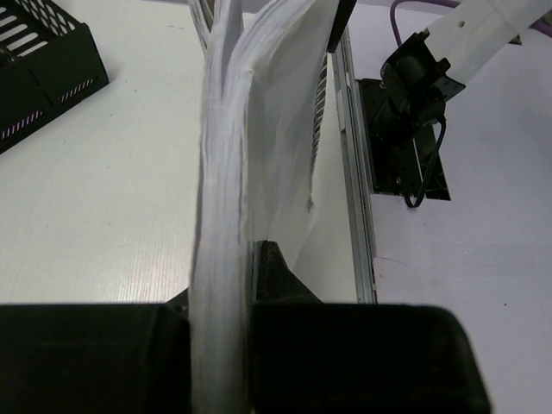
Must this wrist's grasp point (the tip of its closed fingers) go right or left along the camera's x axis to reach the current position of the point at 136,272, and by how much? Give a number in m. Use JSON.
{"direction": "left", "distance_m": 0.145}

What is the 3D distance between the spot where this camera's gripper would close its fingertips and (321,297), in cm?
27.6

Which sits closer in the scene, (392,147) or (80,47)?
(80,47)

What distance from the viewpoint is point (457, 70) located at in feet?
1.176

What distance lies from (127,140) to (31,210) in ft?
0.460

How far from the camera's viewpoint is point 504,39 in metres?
0.338

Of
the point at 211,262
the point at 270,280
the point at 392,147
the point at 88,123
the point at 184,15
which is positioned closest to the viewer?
the point at 211,262

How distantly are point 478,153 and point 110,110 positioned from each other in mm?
551

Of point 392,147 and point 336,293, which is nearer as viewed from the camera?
point 336,293

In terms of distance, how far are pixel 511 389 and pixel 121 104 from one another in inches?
23.92

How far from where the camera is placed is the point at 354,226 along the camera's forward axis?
0.444m

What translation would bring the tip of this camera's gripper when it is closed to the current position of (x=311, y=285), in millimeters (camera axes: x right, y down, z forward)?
(56, 73, 255)

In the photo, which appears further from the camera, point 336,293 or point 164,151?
point 164,151

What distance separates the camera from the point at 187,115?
1.560 feet

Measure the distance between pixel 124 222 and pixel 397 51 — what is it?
15.03 inches

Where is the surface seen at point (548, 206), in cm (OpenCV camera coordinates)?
(42.2, -0.6, 50.7)

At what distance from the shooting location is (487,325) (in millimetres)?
416

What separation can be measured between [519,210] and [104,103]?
617 millimetres

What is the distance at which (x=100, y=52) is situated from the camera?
498 millimetres

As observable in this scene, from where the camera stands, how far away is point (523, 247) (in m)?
0.471

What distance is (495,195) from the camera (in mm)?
499

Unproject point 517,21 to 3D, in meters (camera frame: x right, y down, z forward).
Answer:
(0.240, -0.182, 0.324)

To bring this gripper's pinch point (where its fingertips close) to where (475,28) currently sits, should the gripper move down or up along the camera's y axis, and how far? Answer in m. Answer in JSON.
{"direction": "up", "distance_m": 0.200}

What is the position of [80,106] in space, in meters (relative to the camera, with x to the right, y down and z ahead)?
(-0.257, -0.141, 0.456)

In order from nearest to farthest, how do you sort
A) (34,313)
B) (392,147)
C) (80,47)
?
1. (34,313)
2. (80,47)
3. (392,147)

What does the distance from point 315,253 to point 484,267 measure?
0.233m

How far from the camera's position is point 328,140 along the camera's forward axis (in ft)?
1.618
